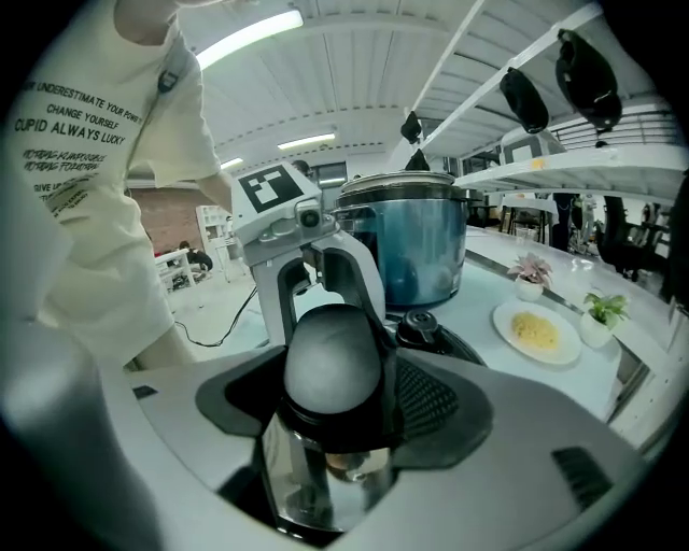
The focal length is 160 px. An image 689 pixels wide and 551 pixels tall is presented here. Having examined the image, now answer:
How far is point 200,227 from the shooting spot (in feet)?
13.013

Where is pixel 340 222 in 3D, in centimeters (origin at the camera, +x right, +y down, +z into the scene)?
(-0.2, -7.6, 24.3)

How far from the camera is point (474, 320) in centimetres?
21.6

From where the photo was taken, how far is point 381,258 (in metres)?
0.219

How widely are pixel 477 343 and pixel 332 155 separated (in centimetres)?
535.9

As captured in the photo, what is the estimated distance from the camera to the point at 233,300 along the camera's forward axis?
77.75 inches

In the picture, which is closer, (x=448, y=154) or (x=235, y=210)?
(x=235, y=210)

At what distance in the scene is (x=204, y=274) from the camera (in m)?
3.119

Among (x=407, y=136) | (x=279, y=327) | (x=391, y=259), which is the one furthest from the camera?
(x=407, y=136)

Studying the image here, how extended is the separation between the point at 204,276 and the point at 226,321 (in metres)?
2.572

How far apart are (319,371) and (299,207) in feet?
0.445

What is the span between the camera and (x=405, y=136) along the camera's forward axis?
4.259 feet

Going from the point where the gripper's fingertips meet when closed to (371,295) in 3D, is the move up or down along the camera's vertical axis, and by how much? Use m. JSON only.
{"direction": "up", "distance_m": 0.033}

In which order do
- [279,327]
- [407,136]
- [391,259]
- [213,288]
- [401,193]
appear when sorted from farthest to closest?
[213,288] → [407,136] → [391,259] → [401,193] → [279,327]

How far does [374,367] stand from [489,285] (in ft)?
1.288

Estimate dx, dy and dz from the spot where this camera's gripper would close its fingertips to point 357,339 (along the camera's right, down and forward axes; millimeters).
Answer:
(17, -9, -6)

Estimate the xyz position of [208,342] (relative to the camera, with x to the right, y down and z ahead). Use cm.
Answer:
(-122.6, 65.3, 117.5)

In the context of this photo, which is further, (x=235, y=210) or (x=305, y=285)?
(x=305, y=285)

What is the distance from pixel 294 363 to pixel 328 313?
0.044 metres

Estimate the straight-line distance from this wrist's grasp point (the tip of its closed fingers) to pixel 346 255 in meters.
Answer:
0.087

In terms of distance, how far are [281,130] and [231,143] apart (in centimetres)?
117.8

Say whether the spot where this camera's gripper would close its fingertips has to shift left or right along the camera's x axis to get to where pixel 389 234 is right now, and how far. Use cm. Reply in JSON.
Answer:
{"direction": "right", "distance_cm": 6.9}

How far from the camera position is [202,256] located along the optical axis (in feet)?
9.737

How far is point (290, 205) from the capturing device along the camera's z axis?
14.7cm

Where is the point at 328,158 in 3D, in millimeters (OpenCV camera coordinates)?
(-388, -3326, 4226)

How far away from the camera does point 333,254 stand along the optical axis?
0.163 m

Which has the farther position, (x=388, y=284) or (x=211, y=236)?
(x=211, y=236)
